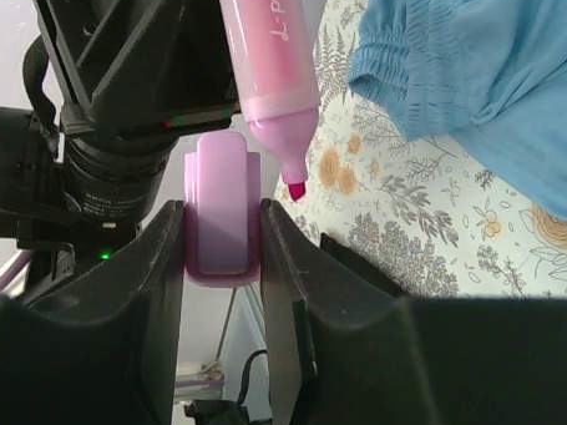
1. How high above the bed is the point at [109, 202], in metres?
0.250 meters
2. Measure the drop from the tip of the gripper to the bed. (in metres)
0.224 meters
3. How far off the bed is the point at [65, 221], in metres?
0.272 meters
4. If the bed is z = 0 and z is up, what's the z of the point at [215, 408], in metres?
0.114 meters
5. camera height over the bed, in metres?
0.268 meters
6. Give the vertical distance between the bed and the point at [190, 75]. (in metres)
0.230 meters
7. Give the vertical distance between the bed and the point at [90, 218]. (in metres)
0.259 meters
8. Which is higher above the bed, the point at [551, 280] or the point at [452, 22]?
the point at [452, 22]
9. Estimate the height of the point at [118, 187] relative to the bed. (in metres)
0.247 meters
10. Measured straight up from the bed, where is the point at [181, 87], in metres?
0.233 meters
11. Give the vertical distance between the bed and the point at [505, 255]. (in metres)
0.000 meters
